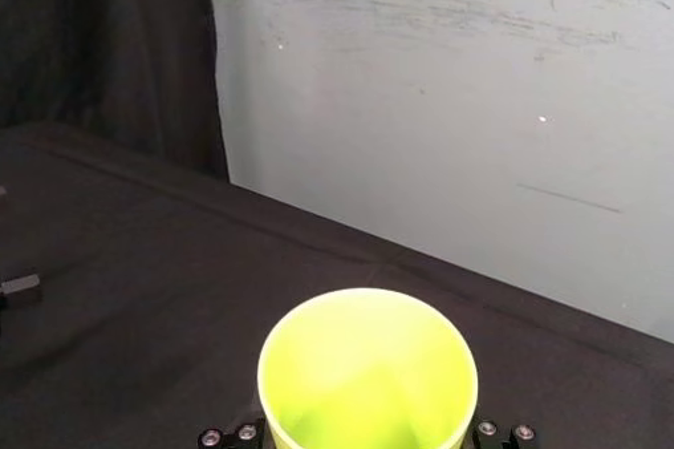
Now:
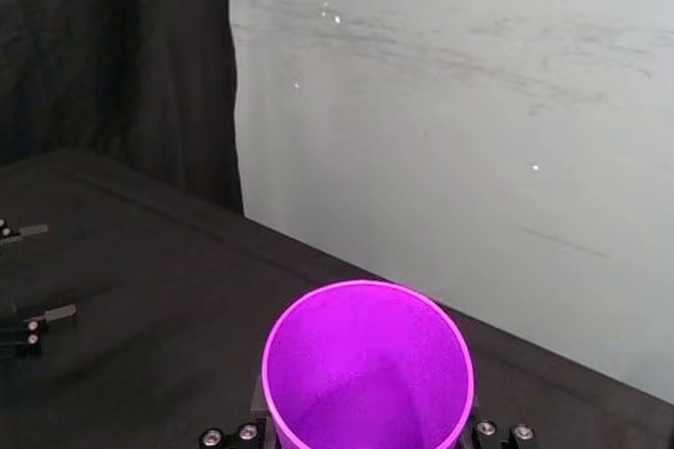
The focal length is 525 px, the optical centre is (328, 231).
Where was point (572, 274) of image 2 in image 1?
[583, 233]
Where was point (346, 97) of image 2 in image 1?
[335, 55]
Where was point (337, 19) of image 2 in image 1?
out of view
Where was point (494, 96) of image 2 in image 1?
[496, 43]
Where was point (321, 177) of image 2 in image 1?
[310, 145]
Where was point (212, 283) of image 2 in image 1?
[199, 253]
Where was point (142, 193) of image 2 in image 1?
[117, 163]
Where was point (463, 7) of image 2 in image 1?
out of view
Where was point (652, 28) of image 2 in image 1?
out of view
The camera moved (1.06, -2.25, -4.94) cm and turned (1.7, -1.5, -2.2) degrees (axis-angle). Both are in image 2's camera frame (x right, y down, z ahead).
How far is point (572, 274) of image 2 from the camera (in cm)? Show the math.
Match in image 1: (583, 233)
Lens distortion: small
Without the rotation = (583, 233) rotated by (-1.7, 1.5, 2.2) degrees = (600, 259)
Shift in x = 600 - 572 = 28 px
Pixels from centre = 600 - 328 = 272 px
Depth = (focal length × move right - pixels from centre × move ahead) / shift = (525 × 1.06 - 272 × (-4.94)) / 28 = (556.5 - (-1343.68)) / 28 = 1900.18 / 28 = 67.9 cm
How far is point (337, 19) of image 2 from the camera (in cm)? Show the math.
Match in image 1: out of view, so can't triangulate
Estimated depth ≈ 74.8 cm
